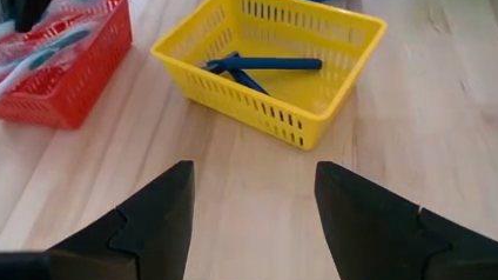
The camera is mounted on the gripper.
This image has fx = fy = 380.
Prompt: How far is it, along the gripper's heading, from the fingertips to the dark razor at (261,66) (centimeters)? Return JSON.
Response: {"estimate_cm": 22.3}

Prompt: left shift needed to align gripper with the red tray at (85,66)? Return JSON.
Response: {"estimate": true}

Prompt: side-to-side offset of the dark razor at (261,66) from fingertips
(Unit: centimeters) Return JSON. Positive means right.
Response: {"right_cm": 2.2}

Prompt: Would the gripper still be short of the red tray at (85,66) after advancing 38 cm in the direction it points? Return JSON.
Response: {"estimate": false}

